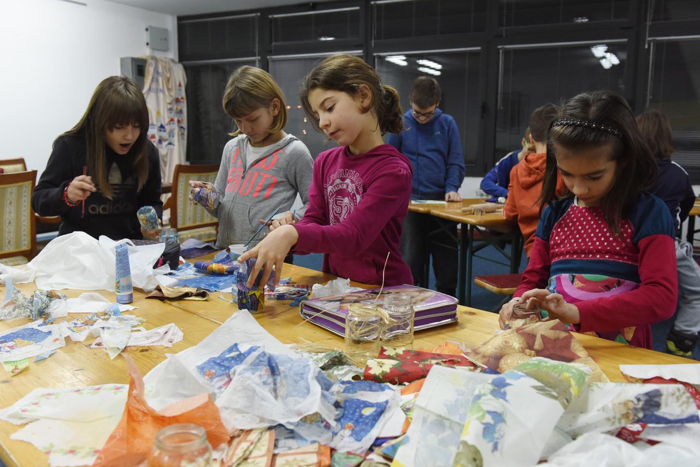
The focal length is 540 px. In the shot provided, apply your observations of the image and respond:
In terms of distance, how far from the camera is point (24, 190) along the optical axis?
3252mm

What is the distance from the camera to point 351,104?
5.26ft

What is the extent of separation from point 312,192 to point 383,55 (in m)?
4.88

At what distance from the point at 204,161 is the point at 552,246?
689cm

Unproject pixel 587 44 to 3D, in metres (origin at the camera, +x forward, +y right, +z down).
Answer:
(5.29, 2.33, -1.84)

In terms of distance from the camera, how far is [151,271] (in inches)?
65.1

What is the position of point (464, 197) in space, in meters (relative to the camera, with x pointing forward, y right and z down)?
(6.02, 1.27, -0.40)

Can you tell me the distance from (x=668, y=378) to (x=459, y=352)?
0.38 m

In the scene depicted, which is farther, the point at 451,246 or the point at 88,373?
the point at 451,246

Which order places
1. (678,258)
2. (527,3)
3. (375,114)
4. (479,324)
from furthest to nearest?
(527,3), (678,258), (375,114), (479,324)

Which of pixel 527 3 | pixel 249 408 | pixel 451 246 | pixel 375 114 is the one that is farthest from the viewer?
pixel 527 3

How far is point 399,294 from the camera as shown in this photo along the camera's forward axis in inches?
55.6

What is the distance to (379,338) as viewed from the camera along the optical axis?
3.94ft

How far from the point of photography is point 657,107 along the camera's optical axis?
5.07 metres

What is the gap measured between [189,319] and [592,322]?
99 centimetres

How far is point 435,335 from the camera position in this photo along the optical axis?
50.4 inches

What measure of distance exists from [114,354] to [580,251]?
117 centimetres

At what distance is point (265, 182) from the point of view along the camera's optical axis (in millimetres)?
2227

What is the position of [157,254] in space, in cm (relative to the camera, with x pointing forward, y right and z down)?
(175, -62, 7)

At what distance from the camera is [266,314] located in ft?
4.68

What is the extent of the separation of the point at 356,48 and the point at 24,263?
4.51 m
